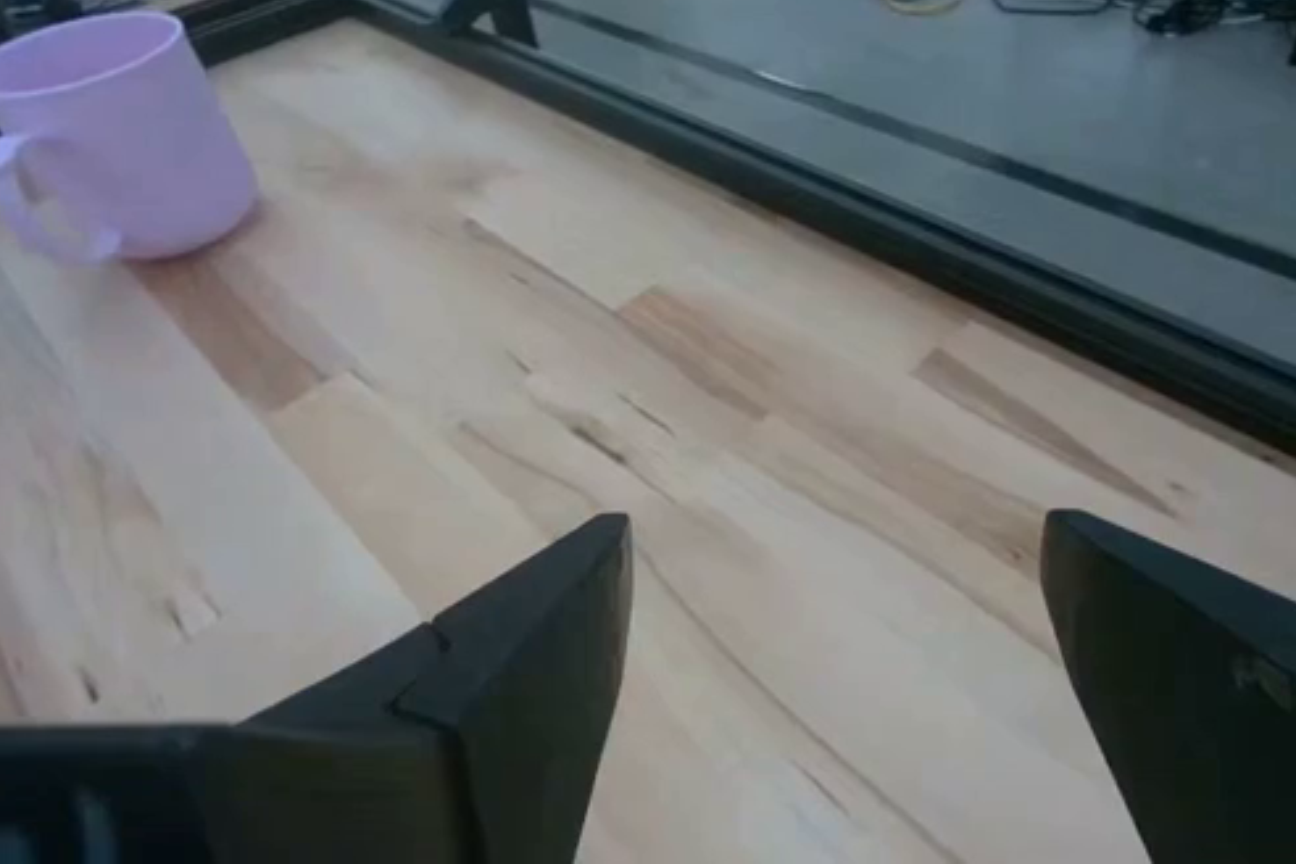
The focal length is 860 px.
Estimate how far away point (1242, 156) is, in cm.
198.4
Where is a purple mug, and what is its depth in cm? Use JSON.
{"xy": [109, 133], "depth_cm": 35.8}
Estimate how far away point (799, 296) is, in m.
0.358
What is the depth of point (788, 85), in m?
2.397
